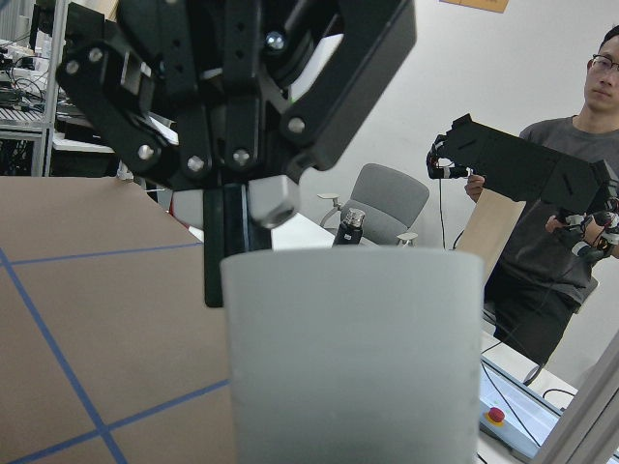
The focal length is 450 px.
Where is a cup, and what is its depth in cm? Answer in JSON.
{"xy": [348, 359], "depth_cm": 9.5}
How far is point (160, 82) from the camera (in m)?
0.17
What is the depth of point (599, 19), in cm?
207.0
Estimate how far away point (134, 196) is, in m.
1.20
